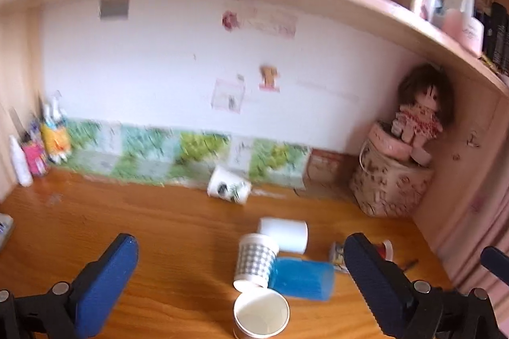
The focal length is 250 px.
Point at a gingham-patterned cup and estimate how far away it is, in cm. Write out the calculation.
Location: (256, 249)
Opposite edges: (237, 260), (273, 266)
Size in the image = √((273 - 237)² + (266 - 260)²) = 36 px
Real size ≈ 5.7 cm
Distance = focal length · real size / size in the image = 250 · 5.7 / 36 = 39.6 cm
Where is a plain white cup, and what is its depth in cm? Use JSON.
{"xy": [261, 310], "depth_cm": 28.8}
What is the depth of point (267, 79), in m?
0.536
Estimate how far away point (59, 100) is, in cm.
54.2
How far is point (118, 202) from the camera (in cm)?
48.6
